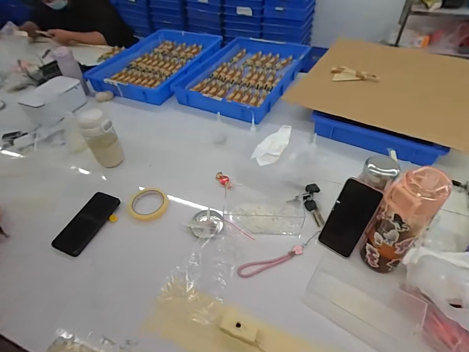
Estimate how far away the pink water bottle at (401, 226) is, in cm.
50.5
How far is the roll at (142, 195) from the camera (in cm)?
71.4
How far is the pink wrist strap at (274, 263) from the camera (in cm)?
59.7
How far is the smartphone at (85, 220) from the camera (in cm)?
67.3
